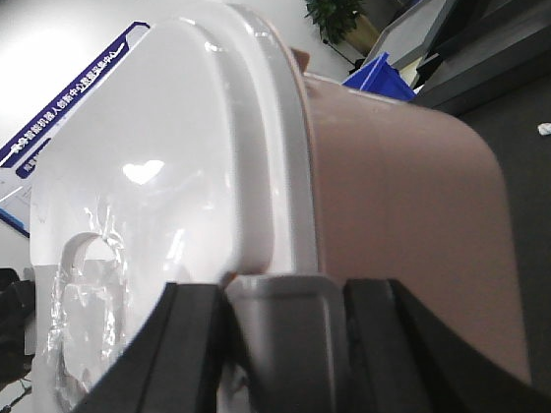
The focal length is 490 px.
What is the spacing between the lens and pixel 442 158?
15.1 cm

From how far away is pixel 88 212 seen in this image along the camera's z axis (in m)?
0.185

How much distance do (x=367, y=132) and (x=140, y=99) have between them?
0.074 metres

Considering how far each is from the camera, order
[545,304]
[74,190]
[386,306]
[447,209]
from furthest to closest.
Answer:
[545,304], [74,190], [447,209], [386,306]

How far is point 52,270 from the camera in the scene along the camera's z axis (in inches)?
8.45

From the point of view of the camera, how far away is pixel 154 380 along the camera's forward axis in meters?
0.078

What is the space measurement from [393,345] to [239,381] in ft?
0.115

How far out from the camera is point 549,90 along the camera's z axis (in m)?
0.746

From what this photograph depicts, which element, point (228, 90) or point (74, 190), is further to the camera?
point (74, 190)

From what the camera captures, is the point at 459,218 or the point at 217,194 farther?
the point at 459,218

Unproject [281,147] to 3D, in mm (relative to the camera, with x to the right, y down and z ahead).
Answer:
(2, -14, 117)

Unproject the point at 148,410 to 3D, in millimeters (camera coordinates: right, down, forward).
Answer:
(-18, 29, 71)

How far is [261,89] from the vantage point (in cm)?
12.3

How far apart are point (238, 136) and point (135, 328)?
0.074 m

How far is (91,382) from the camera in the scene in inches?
6.88

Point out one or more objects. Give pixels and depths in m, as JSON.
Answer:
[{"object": "grey latch", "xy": [285, 308], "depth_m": 0.100}, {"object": "bin", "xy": [403, 190], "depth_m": 0.138}]

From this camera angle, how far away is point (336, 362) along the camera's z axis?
100 mm
